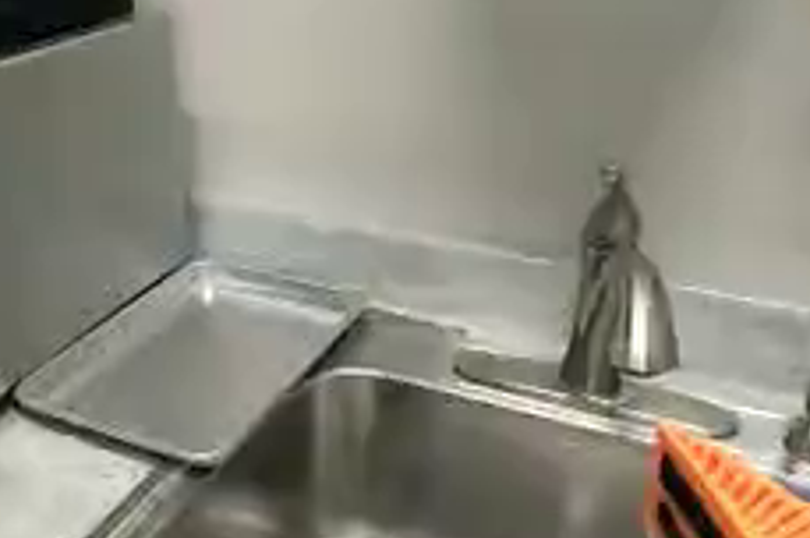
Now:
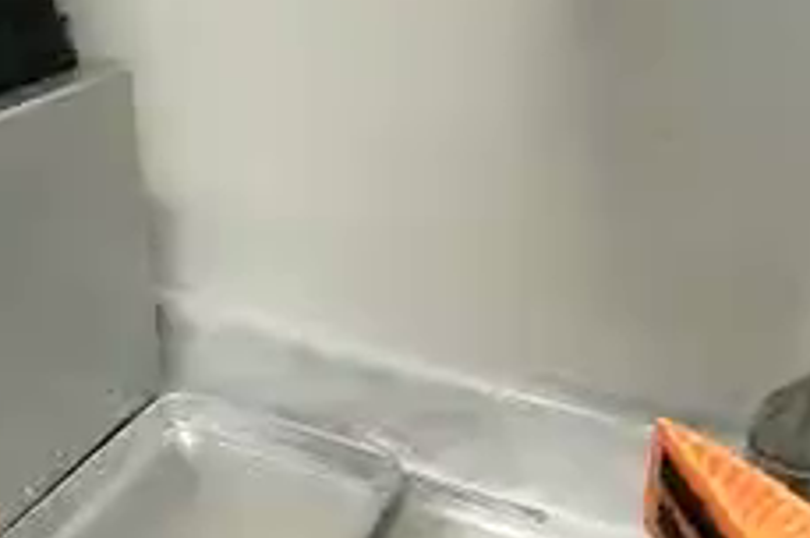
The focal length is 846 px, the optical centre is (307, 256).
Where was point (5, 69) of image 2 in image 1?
[91, 8]
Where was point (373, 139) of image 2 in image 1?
[340, 62]
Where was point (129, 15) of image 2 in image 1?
out of view
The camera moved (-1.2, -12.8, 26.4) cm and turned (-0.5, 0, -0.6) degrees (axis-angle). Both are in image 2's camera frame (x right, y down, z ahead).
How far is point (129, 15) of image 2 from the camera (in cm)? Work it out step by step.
Match in image 1: out of view, so can't triangulate
Depth ≈ 69.1 cm
